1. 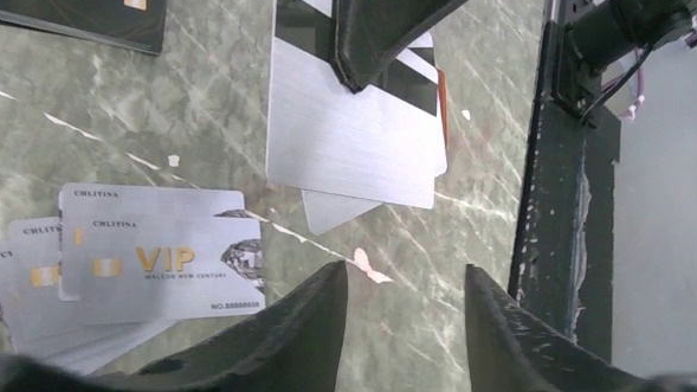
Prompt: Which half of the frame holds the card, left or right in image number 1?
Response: left

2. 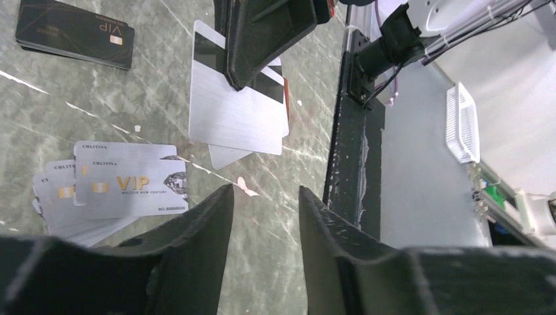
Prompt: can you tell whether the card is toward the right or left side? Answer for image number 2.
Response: left

